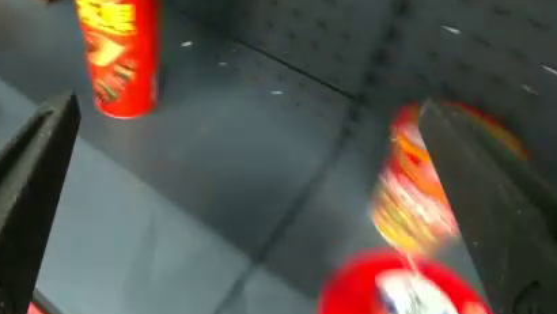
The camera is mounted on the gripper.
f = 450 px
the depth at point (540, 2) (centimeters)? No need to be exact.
Estimated at 31 cm.
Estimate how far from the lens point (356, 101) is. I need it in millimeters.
444 mm, roughly.
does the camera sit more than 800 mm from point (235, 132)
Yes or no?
no
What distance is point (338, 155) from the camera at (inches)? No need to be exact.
Around 18 in.
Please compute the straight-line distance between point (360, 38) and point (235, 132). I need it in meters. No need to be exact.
They're about 0.15 m apart.
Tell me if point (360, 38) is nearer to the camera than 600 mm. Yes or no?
yes
